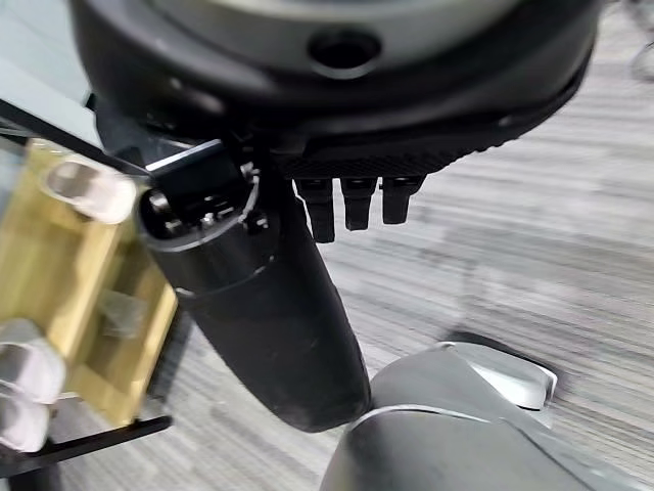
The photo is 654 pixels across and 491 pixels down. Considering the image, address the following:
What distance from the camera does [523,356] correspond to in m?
0.520

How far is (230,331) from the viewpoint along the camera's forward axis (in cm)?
7.2

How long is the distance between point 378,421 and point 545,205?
0.587 m

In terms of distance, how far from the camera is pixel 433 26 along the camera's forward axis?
0.042 m

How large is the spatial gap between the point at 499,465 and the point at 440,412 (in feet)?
0.100

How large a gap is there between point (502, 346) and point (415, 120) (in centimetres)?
59.3

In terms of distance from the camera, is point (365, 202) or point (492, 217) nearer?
point (365, 202)

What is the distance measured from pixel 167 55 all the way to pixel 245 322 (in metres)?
0.051

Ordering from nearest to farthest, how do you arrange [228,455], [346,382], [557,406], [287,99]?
[287,99] < [346,382] < [557,406] < [228,455]

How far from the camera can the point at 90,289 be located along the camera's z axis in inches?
24.24

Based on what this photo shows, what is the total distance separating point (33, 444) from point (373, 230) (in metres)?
0.751

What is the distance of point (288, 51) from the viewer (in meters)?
0.043

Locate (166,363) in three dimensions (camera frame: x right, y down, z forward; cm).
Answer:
(-44.5, 30.5, 88.1)

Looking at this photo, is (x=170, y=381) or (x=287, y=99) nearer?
(x=287, y=99)

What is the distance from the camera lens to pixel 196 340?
2.800 ft

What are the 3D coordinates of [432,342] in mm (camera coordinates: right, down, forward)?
(205, 163, 586)

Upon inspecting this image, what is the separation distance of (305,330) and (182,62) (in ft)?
0.192

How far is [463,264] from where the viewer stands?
58.9 cm

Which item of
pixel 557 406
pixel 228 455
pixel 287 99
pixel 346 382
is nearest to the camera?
pixel 287 99

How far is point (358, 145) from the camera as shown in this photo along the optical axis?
0.060m

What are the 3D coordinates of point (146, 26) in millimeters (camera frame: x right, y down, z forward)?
(-23, -30, 41)

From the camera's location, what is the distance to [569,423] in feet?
1.553

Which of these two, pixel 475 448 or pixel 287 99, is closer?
pixel 287 99
